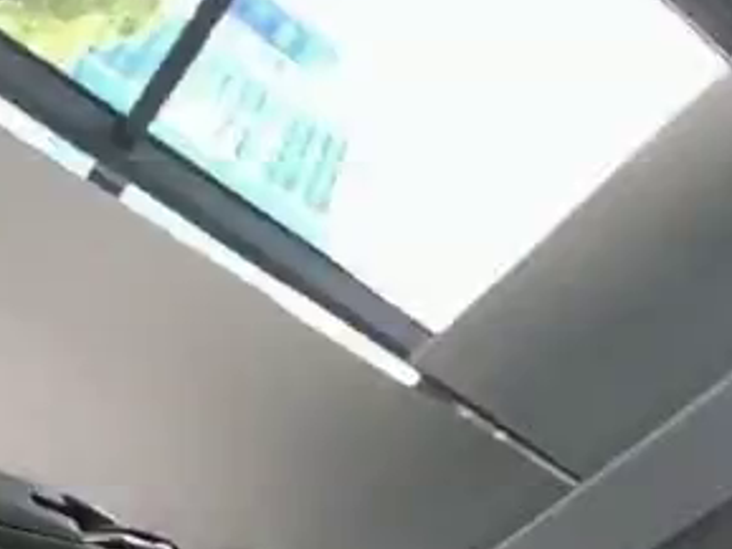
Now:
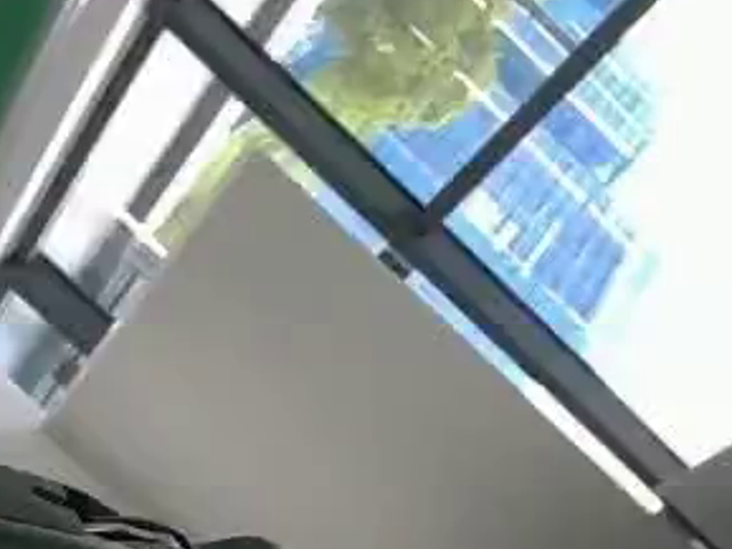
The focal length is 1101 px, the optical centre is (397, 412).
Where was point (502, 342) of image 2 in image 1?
[234, 244]
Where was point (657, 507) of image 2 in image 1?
[414, 379]
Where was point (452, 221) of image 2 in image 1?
[157, 130]
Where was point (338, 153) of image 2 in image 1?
[27, 78]
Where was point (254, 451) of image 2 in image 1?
[1, 401]
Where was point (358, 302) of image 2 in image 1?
[82, 228]
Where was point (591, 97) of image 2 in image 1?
out of view
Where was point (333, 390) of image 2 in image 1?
[70, 323]
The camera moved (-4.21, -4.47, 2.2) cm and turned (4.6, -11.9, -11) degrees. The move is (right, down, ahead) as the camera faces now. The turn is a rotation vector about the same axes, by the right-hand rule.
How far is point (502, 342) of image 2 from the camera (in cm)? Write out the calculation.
Same point in image 1: (234, 244)
Lens distortion: small
Corrected for the turn = (234, 244) rotated by (-4.6, 11.9, 11) degrees = (489, 328)
Parallax in y = 328 - 342 = -14 px
Pixels from centre = 328 - 412 = -84 px
Depth = (focal length × move down - pixels from centre × move ahead) / parallax = (1101 × (-4.47) - (-84) × 2.2) / (-14) = (-4921.47 - (-184.8)) / (-14) = -4736.67 / (-14) = 338.3 cm
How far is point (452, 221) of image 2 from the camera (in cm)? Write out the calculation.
Same point in image 1: (157, 130)
Lens distortion: small
Corrected for the turn = (157, 130) rotated by (-4.6, 11.9, 11) degrees = (438, 209)
Parallax in x = 438 - 452 = -14 px
Pixels from centre = 438 - 397 = 41 px
Depth = (focal length × move right - pixels from centre × move ahead) / parallax = (1101 × (-4.21) - 41 × 2.2) / (-14) = (-4635.21 - 90.2) / (-14) = -4725.41 / (-14) = 337.5 cm
